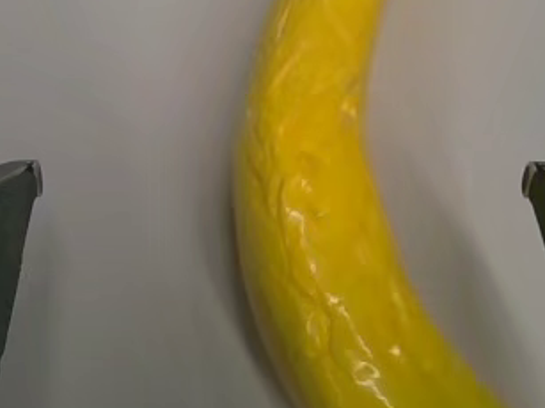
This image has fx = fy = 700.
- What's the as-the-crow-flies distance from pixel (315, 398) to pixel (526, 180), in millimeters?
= 44
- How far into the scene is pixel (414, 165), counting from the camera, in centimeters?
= 13.7
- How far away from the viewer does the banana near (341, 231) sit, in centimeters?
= 10.6
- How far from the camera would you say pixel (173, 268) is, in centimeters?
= 12.7
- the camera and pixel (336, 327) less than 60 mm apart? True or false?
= False.
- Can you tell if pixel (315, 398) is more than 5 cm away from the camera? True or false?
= True.
